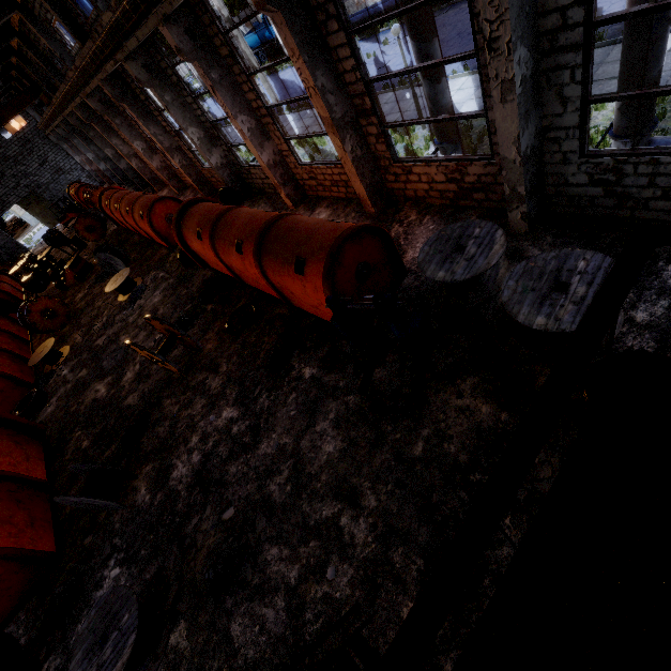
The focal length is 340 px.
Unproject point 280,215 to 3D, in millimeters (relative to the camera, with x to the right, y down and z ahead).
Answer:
(-1457, -3212, 9164)

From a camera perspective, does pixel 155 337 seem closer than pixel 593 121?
No

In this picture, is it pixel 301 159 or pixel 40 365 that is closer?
pixel 301 159

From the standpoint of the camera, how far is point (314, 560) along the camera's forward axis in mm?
5931

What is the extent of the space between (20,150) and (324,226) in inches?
1840

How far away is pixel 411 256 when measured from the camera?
896 cm

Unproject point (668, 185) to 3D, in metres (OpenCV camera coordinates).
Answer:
(5.69, -2.56, 5.81)

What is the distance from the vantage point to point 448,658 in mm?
4466

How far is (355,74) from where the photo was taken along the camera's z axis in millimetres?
7921

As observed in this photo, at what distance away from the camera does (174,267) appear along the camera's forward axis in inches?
641

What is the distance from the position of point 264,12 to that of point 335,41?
156cm

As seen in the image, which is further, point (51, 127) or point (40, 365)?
point (51, 127)

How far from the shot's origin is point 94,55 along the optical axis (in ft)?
44.4

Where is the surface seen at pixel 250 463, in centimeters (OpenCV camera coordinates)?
(-189, 287, 769)

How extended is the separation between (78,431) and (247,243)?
29.9 ft

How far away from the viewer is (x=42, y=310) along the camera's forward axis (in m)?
17.9

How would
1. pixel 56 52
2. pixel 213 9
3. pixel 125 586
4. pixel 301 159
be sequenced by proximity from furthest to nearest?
pixel 56 52, pixel 301 159, pixel 213 9, pixel 125 586

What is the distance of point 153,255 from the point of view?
756 inches

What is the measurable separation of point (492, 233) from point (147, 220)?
16064 millimetres

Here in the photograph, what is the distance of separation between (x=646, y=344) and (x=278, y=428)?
7012 millimetres

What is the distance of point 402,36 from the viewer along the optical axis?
69.0 ft

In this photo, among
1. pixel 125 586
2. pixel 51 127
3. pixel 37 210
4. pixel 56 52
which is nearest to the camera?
pixel 125 586

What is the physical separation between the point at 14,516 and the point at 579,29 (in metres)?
15.6
